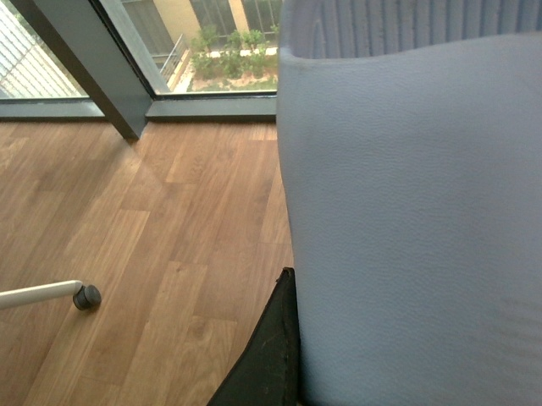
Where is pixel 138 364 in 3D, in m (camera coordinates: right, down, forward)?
(-0.267, 0.317, 0.676)

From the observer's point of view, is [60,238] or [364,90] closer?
[364,90]

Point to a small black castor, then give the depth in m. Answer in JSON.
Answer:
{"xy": [85, 296], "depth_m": 0.756}

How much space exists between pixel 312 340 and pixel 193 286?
714 mm

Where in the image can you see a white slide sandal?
(406, 212)

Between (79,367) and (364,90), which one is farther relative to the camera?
(79,367)

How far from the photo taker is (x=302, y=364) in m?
0.069

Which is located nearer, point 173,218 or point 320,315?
point 320,315

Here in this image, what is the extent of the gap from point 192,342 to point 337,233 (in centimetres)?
68.4

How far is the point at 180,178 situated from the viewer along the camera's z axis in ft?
3.109

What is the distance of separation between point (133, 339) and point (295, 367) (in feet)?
2.464

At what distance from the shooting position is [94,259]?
0.847 meters

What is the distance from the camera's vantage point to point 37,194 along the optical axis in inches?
40.23

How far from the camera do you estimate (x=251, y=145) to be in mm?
975

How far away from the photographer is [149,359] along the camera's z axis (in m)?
0.677

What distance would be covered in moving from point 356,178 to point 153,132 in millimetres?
1125

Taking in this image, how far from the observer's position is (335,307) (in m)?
0.069

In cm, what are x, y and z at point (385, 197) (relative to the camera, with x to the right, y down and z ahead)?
(2.3, -0.2, 6.7)

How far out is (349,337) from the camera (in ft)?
0.222
